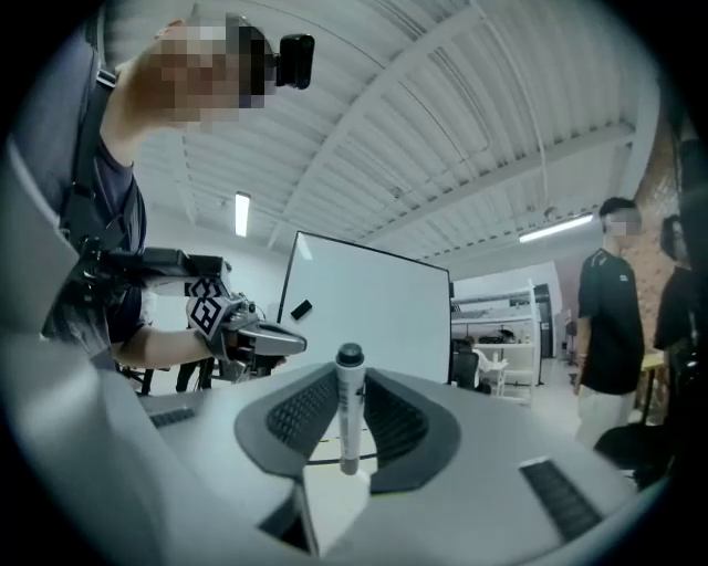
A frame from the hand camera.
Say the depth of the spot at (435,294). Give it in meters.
Approximately 1.135 m
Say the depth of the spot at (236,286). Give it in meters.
Approximately 3.170 m
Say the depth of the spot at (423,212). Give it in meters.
Approximately 2.167 m
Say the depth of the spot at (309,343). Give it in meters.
Approximately 0.776 m
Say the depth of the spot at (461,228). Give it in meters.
Approximately 2.510 m
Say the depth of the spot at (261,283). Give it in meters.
Approximately 3.562 m
